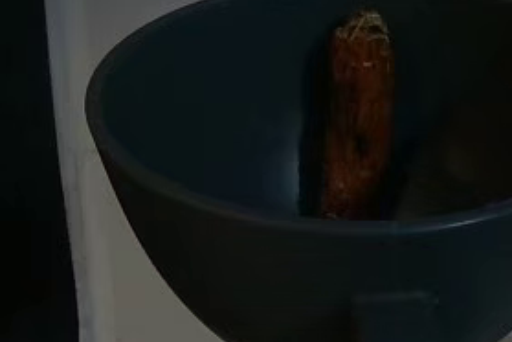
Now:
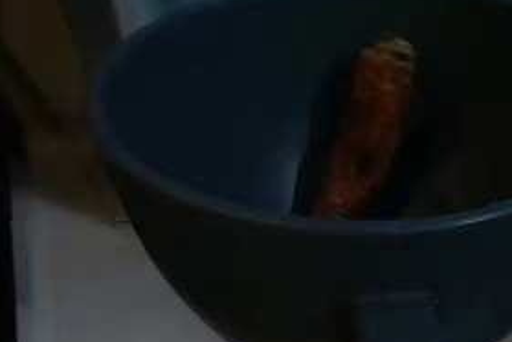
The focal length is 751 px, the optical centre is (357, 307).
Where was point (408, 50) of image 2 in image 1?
moved
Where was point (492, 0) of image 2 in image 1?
moved
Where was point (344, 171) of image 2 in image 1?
moved
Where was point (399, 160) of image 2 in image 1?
moved
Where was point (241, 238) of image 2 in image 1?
on the gripper
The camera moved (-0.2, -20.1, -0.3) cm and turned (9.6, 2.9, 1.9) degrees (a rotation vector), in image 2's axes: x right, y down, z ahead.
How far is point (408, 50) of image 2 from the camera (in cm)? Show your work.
Match in image 1: it moved, so can't triangulate
Depth ≈ 18.9 cm
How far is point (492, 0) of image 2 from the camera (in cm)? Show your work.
Match in image 1: it moved, so can't triangulate
Depth ≈ 18.1 cm
